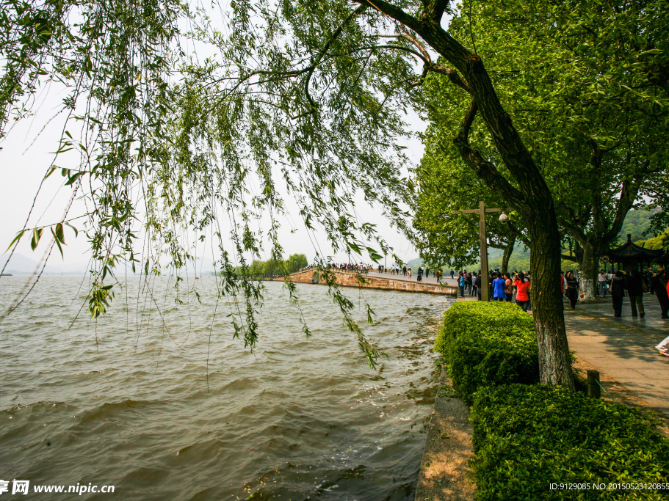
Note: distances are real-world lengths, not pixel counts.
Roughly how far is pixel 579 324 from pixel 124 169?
15002mm

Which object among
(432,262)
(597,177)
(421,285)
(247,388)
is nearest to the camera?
(432,262)

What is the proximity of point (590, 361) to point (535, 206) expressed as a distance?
5261 millimetres

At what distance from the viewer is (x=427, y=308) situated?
26589mm

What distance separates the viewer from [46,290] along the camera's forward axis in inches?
2495

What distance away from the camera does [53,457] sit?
6.01 m

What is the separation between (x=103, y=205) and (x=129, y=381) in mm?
8432

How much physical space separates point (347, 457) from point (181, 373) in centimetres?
637

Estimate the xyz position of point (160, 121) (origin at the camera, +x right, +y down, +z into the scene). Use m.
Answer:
(-1.46, -1.08, 3.22)

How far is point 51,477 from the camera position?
547 centimetres

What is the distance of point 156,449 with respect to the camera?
621cm

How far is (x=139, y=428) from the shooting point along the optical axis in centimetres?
698

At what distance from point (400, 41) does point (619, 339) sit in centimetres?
1003

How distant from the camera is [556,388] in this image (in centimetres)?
427

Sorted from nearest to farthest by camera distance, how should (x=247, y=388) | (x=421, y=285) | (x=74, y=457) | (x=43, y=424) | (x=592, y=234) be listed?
(x=74, y=457), (x=43, y=424), (x=247, y=388), (x=592, y=234), (x=421, y=285)

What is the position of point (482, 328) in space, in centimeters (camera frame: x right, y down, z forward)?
(289, 153, 753)

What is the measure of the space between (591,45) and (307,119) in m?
7.08

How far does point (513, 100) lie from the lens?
34.7ft

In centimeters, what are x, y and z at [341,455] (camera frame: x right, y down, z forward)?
(10, 312, 583)

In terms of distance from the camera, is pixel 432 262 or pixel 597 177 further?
pixel 597 177

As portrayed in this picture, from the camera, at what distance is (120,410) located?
7.77m

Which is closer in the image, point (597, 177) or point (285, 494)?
point (285, 494)
